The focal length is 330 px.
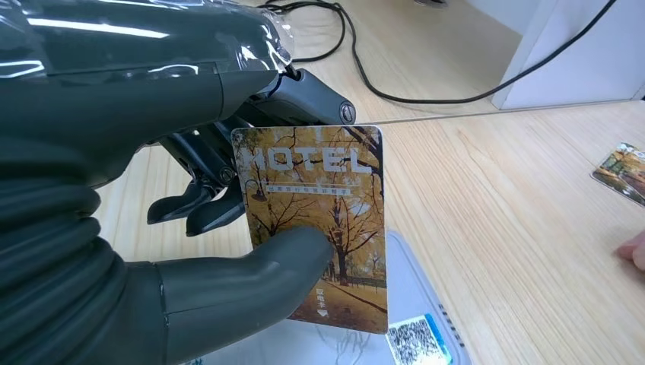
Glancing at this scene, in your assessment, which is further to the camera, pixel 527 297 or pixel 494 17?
pixel 494 17

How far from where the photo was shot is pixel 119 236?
19.8 centimetres

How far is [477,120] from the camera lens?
1.089 ft

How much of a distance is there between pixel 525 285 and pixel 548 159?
0.505 feet

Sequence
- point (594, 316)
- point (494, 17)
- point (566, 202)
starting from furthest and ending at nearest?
point (494, 17) > point (566, 202) > point (594, 316)

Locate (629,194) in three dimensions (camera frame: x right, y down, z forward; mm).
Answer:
(257, 7, 273)

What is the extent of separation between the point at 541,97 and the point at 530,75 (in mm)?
41

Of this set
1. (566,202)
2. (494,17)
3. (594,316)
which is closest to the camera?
(594,316)

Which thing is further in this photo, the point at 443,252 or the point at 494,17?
the point at 494,17

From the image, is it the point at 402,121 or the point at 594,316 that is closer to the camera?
the point at 594,316

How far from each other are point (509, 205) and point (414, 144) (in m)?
0.090

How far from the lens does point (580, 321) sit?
0.186 meters

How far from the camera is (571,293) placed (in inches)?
7.83

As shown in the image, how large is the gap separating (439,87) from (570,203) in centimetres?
18.4

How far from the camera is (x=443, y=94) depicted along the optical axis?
1.197 feet

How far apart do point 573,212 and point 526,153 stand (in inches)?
2.75

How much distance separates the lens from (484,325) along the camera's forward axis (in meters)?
0.177

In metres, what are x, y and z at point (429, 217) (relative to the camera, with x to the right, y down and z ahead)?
(0.075, 0.022, 0.231)

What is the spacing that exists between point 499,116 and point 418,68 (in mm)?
118

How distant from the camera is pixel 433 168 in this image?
0.885 feet

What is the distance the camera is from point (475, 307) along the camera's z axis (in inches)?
7.24

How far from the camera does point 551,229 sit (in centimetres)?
23.6

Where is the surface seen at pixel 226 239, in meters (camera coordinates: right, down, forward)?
(-0.061, 0.033, 0.205)
